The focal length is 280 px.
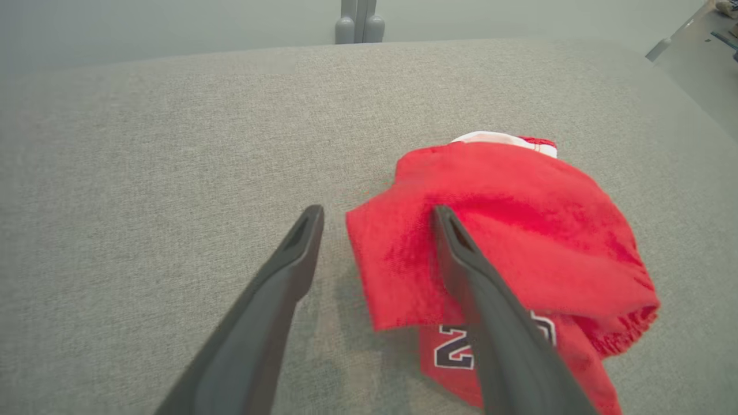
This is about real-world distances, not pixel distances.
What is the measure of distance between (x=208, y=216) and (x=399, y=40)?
0.619 meters

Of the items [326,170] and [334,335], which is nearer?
[334,335]

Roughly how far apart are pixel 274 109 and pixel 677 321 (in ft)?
1.254

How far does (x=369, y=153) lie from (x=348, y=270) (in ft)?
0.331

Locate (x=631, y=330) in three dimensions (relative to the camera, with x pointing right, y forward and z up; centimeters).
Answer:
(10.8, 11.1, -5.4)

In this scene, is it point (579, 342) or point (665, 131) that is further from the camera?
point (665, 131)

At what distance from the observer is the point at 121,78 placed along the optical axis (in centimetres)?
25.3

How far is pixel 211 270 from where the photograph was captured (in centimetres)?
17.5

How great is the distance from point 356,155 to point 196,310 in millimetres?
154

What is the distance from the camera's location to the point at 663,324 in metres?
0.210

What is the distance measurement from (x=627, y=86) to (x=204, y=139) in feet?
1.702

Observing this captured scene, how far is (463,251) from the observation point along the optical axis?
8.4cm

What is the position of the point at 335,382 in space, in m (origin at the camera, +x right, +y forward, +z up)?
(-0.019, 0.158, -0.105)

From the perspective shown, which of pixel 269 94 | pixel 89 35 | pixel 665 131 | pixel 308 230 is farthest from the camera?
pixel 89 35

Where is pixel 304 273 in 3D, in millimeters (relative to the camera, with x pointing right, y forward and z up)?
(-19, 85, -23)

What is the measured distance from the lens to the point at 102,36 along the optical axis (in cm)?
45.4

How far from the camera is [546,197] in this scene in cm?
11.9

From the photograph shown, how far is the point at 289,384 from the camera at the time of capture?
155 mm

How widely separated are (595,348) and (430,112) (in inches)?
8.72

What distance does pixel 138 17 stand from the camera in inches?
17.74

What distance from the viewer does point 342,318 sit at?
173 mm

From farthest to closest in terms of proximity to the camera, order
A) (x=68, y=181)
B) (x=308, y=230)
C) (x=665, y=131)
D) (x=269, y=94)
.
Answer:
(x=665, y=131)
(x=269, y=94)
(x=68, y=181)
(x=308, y=230)
